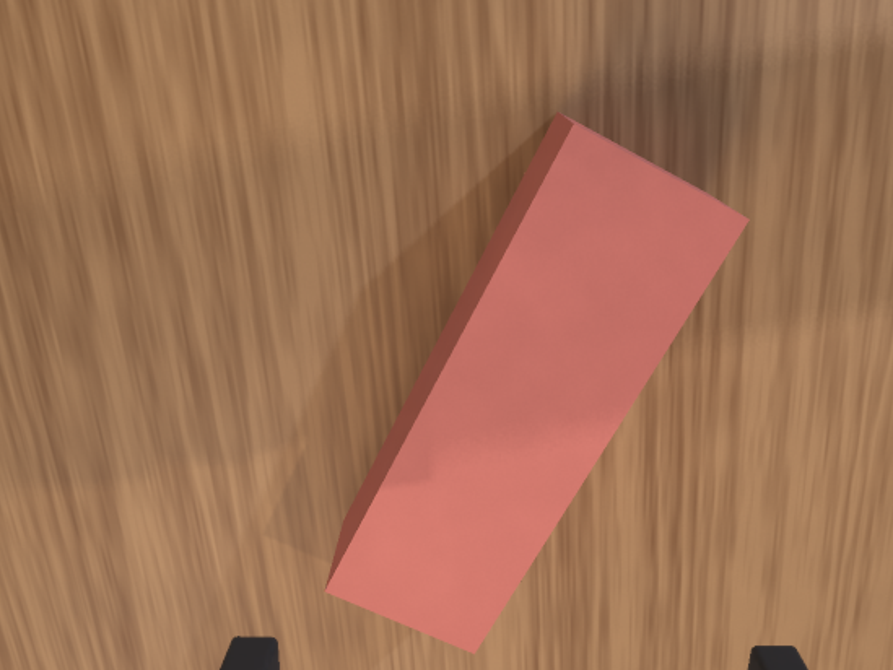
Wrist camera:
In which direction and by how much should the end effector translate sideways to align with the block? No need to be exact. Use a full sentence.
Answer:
Seen from the wrist camera, the block is offset from the fingertips by 9 mm right.
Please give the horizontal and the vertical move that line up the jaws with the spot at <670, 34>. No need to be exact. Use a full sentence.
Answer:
In the plane normal to the approach direction, the tool must move to align with the spot at <670, 34> by 49 mm right and 103 mm up.
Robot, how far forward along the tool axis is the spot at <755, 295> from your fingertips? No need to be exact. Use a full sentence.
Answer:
Projected onto the approach axis, the distance from the fingertips to the spot at <755, 295> comes to 140 mm.
